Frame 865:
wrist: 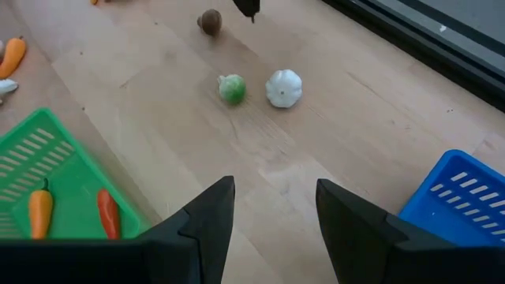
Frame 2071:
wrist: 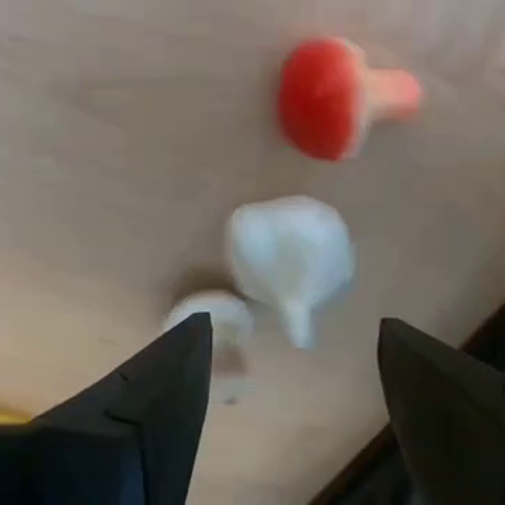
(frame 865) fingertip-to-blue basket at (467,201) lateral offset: Right 15.0 centimeters.
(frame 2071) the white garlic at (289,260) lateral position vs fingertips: Left 0.3 centimeters.
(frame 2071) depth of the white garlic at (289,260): 11.8 centimeters.
